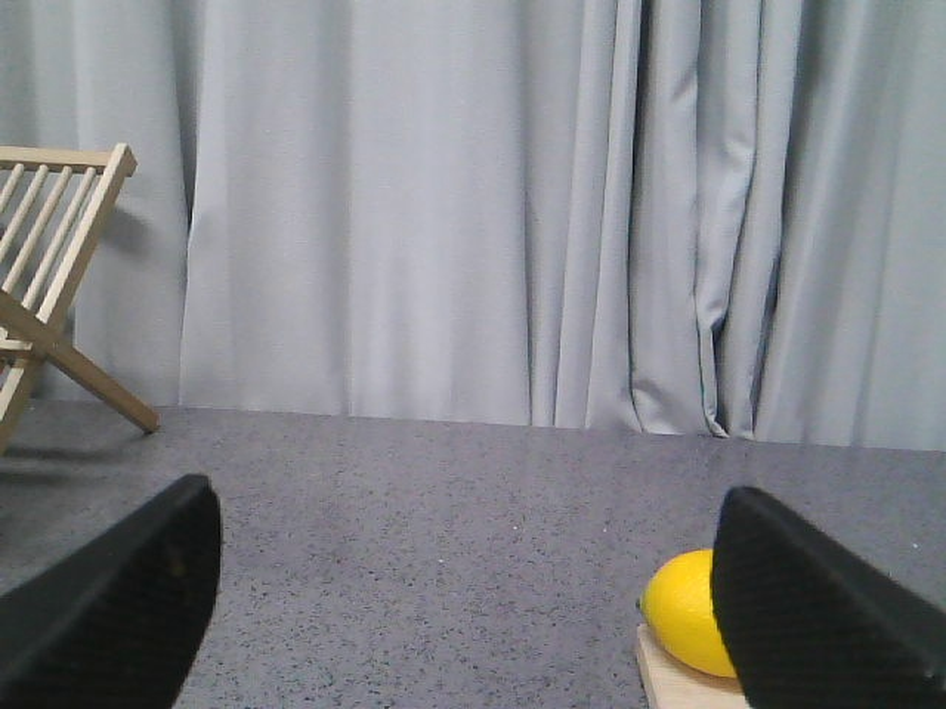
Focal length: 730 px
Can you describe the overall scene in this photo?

A dark grey speckled surface stretches back to a pale grey curtain. A slatted rack stands at the left, and a rounded yellow object rests on a light-coloured board at the lower right. Two blurry black gripper fingers reach in from the bottom corners.

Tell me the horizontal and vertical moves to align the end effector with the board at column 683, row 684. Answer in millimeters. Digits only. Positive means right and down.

(118, 254)

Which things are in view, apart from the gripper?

Slatted rack, yellow lemon-like object, pale board, curtain, speckled surface

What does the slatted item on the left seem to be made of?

Light-coloured wood

